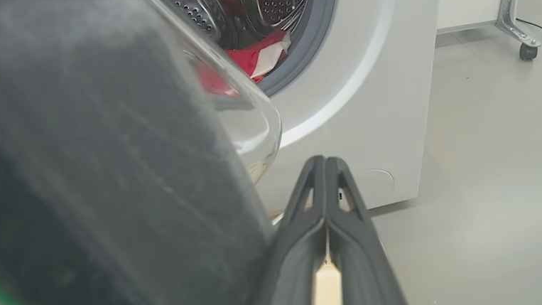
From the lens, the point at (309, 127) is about 450 millimetres away.
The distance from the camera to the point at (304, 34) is 389 millimetres.
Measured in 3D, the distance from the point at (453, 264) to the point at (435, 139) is 303 millimetres.
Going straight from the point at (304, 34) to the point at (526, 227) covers 503 millimetres.
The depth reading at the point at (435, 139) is 741 millimetres.
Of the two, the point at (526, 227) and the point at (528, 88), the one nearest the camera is the point at (526, 227).
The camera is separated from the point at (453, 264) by 536 millimetres.
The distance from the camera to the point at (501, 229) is 554 millimetres.
